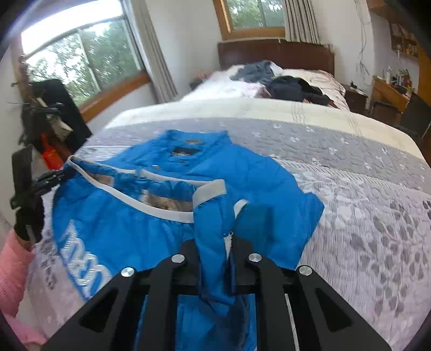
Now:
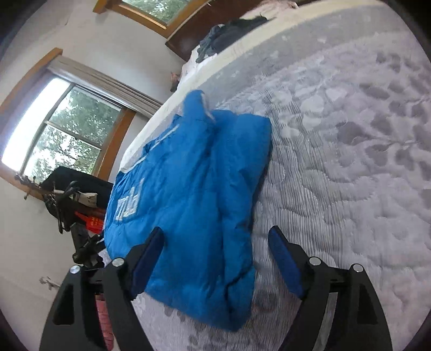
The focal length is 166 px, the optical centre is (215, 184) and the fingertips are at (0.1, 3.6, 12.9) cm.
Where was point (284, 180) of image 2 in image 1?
[312, 252]
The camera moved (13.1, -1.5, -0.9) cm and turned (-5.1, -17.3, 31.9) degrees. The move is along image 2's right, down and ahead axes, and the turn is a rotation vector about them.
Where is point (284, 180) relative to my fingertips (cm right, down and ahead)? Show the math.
Match in image 1: (312, 252)
Lens distortion: too large to triangulate
Depth by eye ≈ 13.5 cm
Right of the camera ≈ 6.0 cm
Down from the camera ≈ -0.3 cm
From the fingertips = (right, down, depth) − fingertips = (6.0, -0.3, 13.5) − (0.1, 3.6, 12.9) = (5.9, -3.9, 0.6) cm
Between the fingers? no
